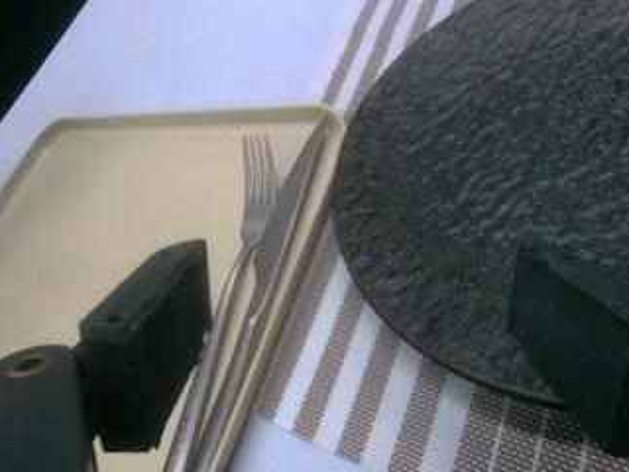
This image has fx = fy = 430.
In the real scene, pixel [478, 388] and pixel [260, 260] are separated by 0.125 m, point to point.
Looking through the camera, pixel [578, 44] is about 0.196 m away.
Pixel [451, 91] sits 0.215 m from the camera.
